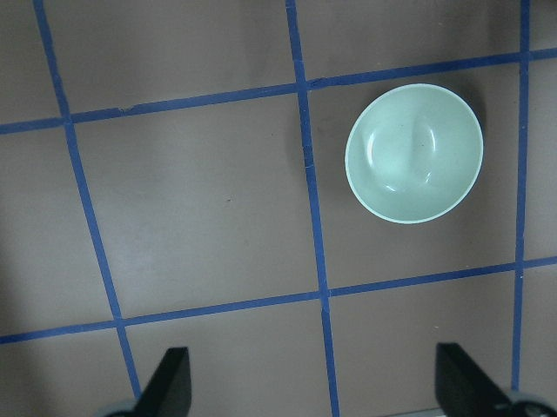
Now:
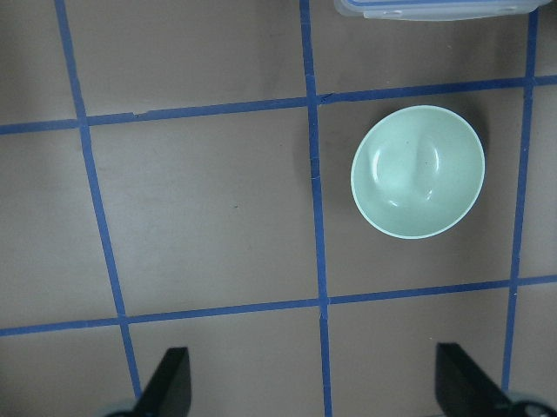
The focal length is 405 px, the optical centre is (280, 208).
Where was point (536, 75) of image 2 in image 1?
[531, 49]
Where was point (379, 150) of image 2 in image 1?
[372, 134]
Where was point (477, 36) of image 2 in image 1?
[468, 11]
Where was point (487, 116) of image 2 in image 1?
[483, 94]
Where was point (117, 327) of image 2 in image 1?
[114, 330]
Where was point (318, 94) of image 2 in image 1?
[307, 79]
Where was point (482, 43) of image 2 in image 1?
[474, 18]
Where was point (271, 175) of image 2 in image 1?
[264, 166]
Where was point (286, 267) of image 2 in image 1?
[284, 260]
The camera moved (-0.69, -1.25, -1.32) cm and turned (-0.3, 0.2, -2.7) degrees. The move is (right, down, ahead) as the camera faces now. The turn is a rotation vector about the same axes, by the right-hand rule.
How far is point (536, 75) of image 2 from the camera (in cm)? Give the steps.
Match in image 1: (531, 49)
Lens distortion: small
With the camera's turn undone = (531, 49) rotated by (0.3, -0.2, 2.7) degrees = (537, 59)
Parallax in y = 59 - 75 = -16 px
Pixels from centre = 59 - 208 = -149 px
Depth = (focal length * move down - pixels from centre * move ahead) / parallax = (405 * (-1.25) - (-149) * (-1.32)) / (-16) = (-506.25 - 196.68) / (-16) = -702.93 / (-16) = 43.9 cm
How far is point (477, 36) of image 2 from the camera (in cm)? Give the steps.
Match in image 1: (468, 11)
Lens distortion: small
With the camera's turn undone = (468, 11) rotated by (0.3, -0.2, 2.7) degrees = (476, 18)
Parallax in y = 18 - 36 = -18 px
Pixels from centre = 18 - 208 = -190 px
Depth = (focal length * move down - pixels from centre * move ahead) / parallax = (405 * (-1.25) - (-190) * (-1.32)) / (-18) = (-506.25 - 250.8) / (-18) = -757.05 / (-18) = 42.1 cm
